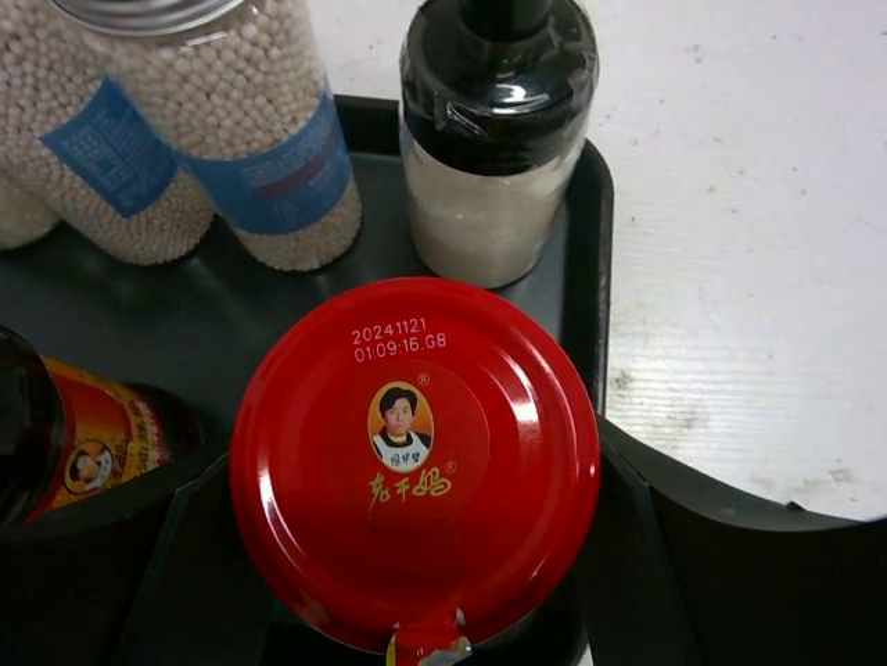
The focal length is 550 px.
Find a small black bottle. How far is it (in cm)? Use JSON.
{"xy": [496, 72], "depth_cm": 14.5}
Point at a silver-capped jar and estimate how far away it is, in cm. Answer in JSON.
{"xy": [226, 77], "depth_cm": 13.7}
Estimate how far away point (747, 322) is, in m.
0.25
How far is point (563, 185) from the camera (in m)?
0.19
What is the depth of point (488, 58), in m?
0.14
